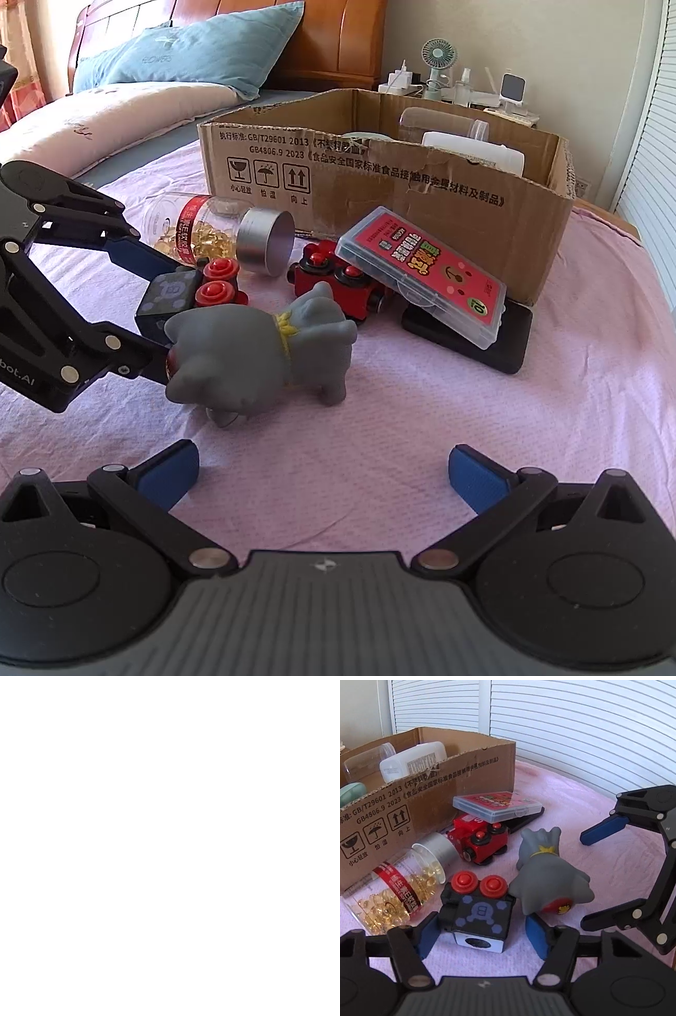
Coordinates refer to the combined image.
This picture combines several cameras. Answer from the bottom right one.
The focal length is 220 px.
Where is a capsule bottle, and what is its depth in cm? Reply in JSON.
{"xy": [397, 893], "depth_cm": 13.5}
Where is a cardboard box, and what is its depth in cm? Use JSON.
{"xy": [397, 813], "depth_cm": 17.8}
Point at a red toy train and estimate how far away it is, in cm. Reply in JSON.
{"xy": [480, 840], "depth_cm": 18.7}
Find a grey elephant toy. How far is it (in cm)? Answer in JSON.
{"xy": [545, 878], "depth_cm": 14.2}
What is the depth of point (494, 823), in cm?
20.0
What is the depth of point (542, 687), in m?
0.415
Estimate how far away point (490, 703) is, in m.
0.547
